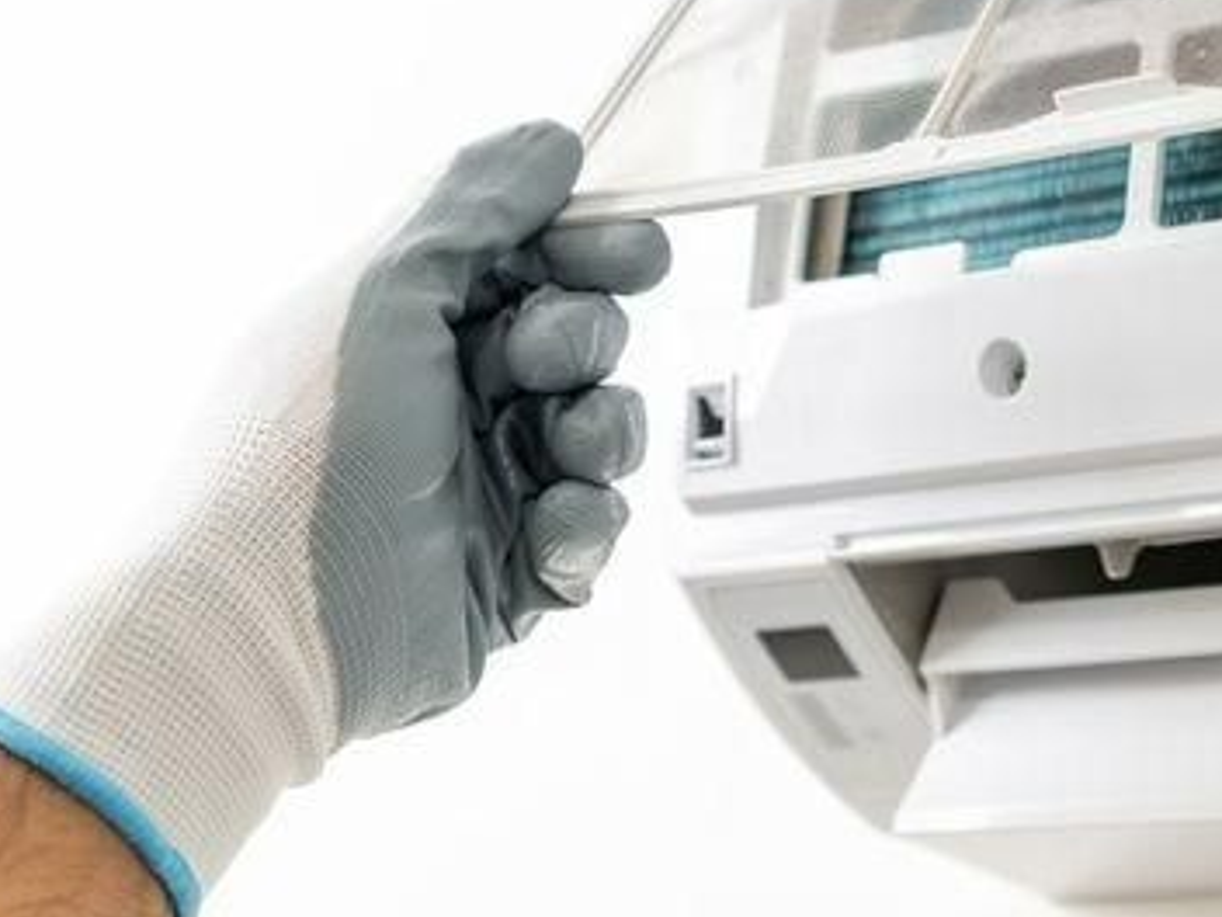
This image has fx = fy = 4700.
From the camera, how far is the gray palm glove at x=352, y=522? (Unit: mm) Number only.
1132
